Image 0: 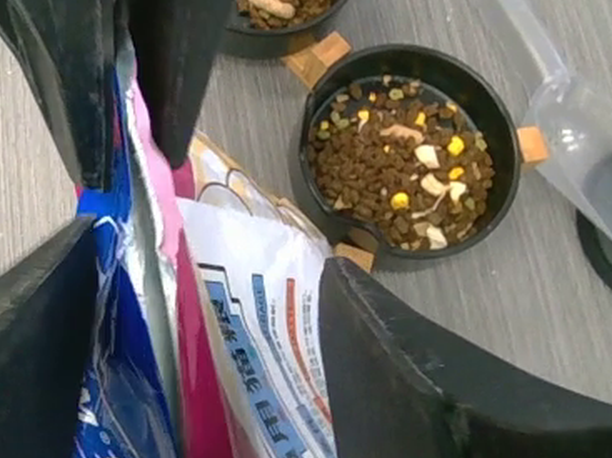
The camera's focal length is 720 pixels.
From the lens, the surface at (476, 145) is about 44.6 cm away.
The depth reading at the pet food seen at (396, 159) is 41.6 cm.
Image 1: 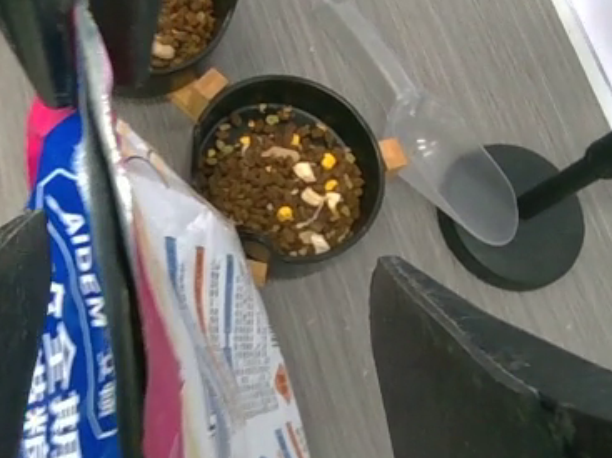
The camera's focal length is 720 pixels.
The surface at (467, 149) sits 52.2 cm from the camera.
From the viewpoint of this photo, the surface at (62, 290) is 20.2 cm away.
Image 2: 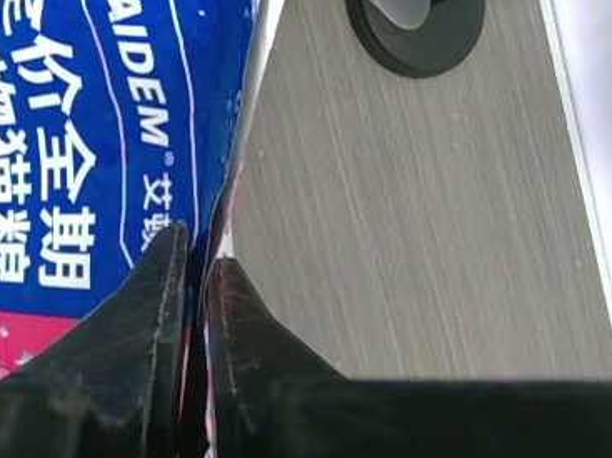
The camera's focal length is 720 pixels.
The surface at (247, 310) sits 11.1 cm from the camera.
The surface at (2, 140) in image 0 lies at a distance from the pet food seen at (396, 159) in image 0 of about 23.8 cm.
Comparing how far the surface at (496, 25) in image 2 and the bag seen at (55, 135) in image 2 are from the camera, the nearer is the bag seen at (55, 135) in image 2.
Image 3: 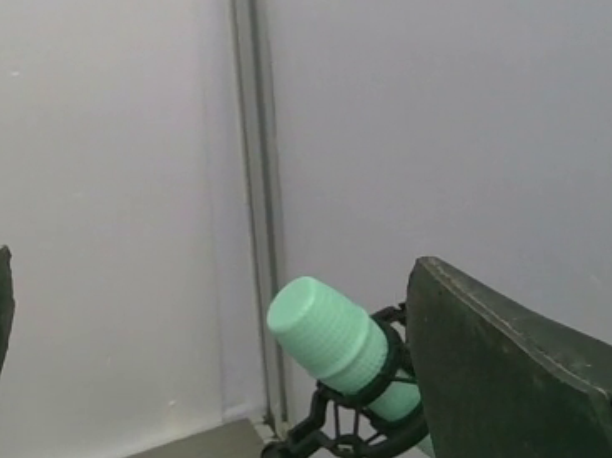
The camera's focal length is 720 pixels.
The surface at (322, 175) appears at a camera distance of 69.8 cm.
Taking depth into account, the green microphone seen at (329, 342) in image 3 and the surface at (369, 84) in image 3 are 28.5 cm apart.
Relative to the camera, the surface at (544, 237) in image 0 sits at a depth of 47.6 cm.
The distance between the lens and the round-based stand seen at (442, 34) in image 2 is 50.9 cm.
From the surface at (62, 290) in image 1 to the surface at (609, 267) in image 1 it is 47.1 cm.
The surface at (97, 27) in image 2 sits 15.1 cm from the camera.
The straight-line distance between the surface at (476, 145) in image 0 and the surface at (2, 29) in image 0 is 35.3 cm.
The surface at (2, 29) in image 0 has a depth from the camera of 13.1 cm.
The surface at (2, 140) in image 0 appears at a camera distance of 42.4 cm.
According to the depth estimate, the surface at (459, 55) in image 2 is 51.8 cm from the camera.
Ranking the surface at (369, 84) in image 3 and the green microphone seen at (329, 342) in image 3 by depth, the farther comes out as the surface at (369, 84) in image 3.
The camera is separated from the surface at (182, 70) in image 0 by 12.3 cm.
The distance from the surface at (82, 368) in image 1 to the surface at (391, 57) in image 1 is 38.8 cm.
